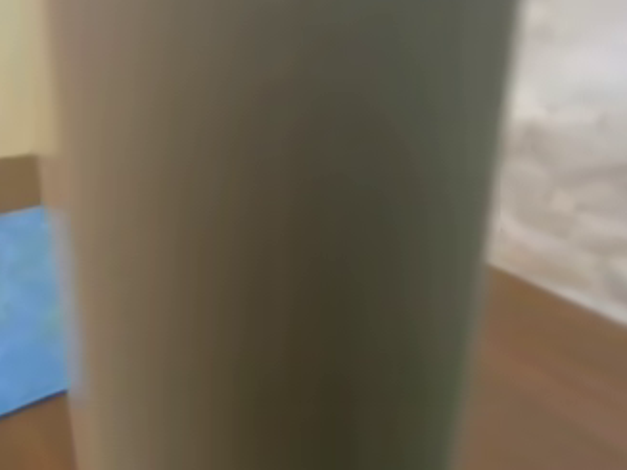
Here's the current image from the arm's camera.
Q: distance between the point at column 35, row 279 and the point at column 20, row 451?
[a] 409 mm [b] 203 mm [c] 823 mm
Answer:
b
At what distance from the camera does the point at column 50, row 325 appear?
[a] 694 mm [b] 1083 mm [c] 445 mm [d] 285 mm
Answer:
c
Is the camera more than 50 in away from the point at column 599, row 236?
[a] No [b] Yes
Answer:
a
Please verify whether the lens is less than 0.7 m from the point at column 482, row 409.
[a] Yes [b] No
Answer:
a
